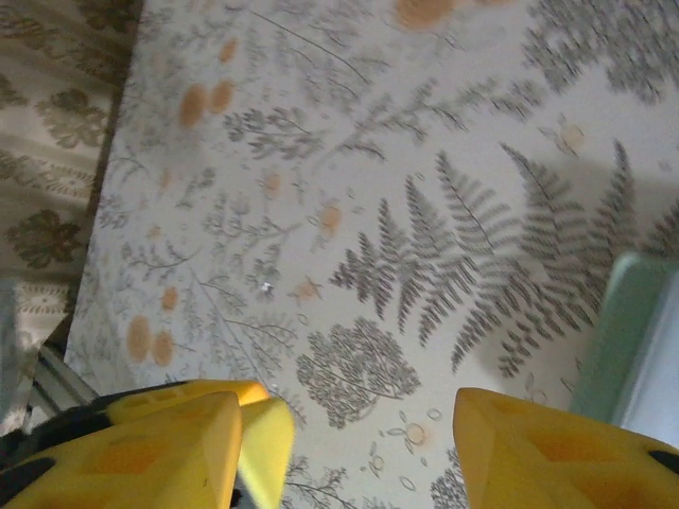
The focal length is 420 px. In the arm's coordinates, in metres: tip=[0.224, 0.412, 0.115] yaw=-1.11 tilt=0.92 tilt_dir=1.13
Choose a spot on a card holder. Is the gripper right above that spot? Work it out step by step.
Card holder: pixel (637, 334)
Where the gripper would land: (500, 382)
Gap right in the picture ~ 0.050 m
Gap up in the picture ~ 0.016 m
Picture right, in the arm's axes = (cos(yaw), sin(yaw)) = (cos(-1.11), sin(-1.11)) = (0.445, -0.896)
Picture up, in the arm's axes = (-sin(yaw), cos(yaw)) = (0.896, 0.445)
Move = gap right * picture right + gap up * picture up = 0.050 * (0.445, -0.896) + 0.016 * (0.896, 0.445) = (0.037, -0.038) m
Target = tip + move = (0.224, 0.412) + (0.037, -0.038) = (0.261, 0.374) m
Distance to move = sqrt(0.037**2 + (-0.038)**2) = 0.053 m
Lined up (within 0.02 m)? 0.053 >= 0.02, so no
